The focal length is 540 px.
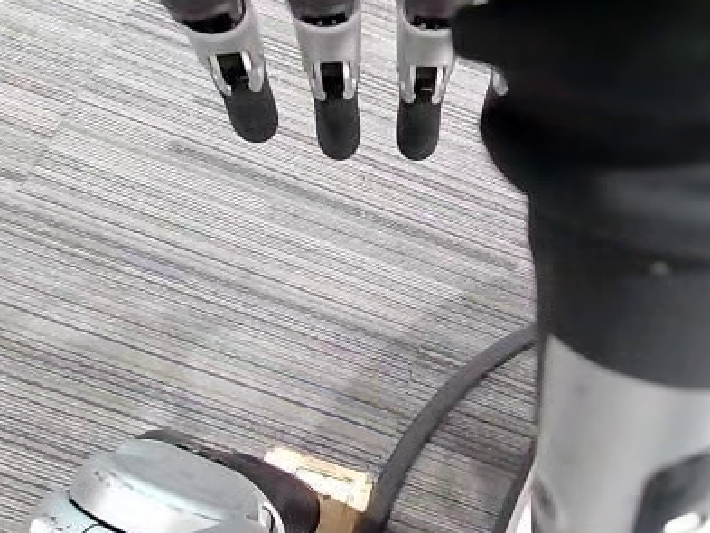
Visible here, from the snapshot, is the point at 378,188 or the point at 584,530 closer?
the point at 584,530

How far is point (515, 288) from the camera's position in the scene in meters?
0.61

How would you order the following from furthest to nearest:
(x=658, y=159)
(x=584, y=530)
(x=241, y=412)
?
(x=241, y=412) → (x=584, y=530) → (x=658, y=159)

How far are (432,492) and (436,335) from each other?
0.527ft

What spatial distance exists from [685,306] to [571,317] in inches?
0.49

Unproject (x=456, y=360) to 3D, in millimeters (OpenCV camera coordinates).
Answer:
(110, 102, 584)

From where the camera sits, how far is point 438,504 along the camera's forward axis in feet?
1.77

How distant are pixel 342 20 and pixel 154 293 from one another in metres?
0.48

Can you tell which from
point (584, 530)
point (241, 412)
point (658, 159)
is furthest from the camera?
point (241, 412)

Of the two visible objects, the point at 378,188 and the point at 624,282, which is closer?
the point at 624,282

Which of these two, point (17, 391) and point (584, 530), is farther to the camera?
point (17, 391)

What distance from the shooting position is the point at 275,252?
61.4 cm

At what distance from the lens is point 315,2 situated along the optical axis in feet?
0.50

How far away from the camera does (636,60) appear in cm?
4.7

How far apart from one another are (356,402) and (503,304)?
0.20 metres

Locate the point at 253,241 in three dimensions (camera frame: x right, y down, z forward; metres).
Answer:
(-0.111, -0.028, 0.617)

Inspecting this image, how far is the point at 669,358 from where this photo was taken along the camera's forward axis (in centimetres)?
6.1

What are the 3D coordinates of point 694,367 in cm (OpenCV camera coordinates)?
(3.9, 1.2, 6.1)

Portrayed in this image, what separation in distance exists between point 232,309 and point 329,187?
0.585 ft

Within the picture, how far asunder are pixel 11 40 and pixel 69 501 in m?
0.60

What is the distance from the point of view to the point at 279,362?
22.69 inches

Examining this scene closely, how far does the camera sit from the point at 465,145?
2.189 feet

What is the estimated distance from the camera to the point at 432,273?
613mm
